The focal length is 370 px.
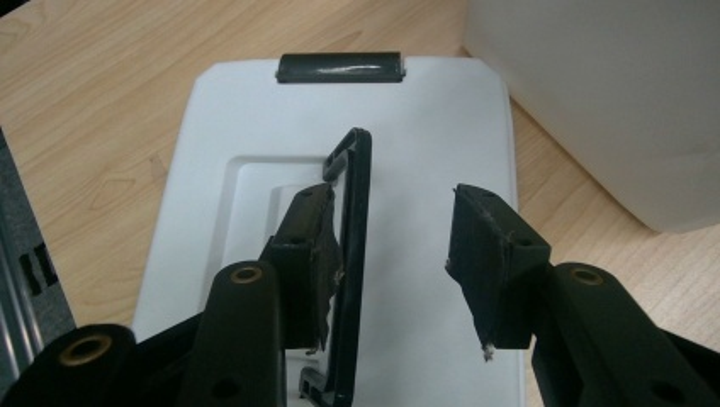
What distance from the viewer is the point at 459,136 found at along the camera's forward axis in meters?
0.183

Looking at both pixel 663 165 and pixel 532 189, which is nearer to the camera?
pixel 663 165

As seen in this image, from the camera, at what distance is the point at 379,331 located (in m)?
0.162

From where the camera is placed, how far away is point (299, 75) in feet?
0.656

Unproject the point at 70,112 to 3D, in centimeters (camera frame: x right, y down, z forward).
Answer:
(-19.7, -6.2, 24.9)

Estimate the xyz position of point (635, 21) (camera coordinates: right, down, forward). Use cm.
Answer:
(9.2, -6.1, 12.2)

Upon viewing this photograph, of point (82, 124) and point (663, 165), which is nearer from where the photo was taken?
point (663, 165)

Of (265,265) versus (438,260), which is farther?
(438,260)

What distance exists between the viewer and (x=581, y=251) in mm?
182

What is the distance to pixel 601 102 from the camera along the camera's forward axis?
153 millimetres

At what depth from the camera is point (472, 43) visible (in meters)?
0.203

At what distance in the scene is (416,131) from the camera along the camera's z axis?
0.186 meters

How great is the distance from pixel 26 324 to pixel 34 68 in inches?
35.20

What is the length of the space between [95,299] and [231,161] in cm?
11.2

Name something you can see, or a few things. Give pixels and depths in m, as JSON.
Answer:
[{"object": "white lid", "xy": [257, 128], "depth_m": 0.196}, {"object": "black clip", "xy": [340, 65], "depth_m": 0.197}]

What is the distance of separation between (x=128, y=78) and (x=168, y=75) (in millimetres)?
30

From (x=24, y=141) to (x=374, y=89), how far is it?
23.9 centimetres

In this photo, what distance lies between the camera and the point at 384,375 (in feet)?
0.511
